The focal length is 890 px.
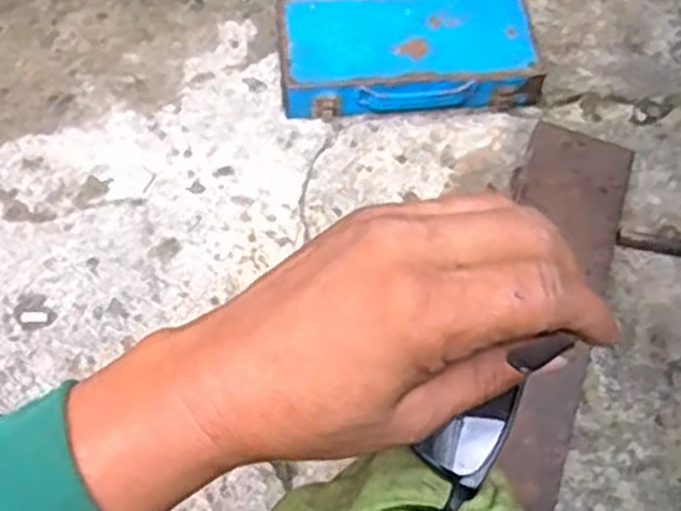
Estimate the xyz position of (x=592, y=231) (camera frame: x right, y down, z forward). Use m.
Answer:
(0.257, -0.023, 0.922)

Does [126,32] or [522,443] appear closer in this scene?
[522,443]

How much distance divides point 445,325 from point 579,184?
0.727m

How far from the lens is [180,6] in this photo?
3.936 ft

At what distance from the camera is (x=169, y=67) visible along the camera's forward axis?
114.3 centimetres

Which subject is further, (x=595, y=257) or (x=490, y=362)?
(x=595, y=257)

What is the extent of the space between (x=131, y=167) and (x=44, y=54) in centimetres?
21.5

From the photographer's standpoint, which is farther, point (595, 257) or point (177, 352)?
point (595, 257)

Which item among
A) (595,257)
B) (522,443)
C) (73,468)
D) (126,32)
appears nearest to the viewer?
(73,468)

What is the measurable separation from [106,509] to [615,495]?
67.5cm

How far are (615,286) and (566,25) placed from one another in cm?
43.1

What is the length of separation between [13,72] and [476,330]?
3.279 feet

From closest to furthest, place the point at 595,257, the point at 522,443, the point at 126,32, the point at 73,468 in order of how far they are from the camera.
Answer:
the point at 73,468 → the point at 522,443 → the point at 595,257 → the point at 126,32

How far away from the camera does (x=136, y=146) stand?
1.072 metres

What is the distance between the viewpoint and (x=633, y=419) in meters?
0.895

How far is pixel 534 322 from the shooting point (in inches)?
10.82

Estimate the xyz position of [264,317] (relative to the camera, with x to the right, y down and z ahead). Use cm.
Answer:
(-2.5, 2.1, 29.2)

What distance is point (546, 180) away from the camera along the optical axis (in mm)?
953

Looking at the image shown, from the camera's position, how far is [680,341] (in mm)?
944

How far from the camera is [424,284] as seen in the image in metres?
0.268

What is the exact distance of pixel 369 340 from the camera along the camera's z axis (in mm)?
269

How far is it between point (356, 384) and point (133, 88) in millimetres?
918

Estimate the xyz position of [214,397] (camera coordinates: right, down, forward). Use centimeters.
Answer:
(-4.1, 4.6, 28.8)
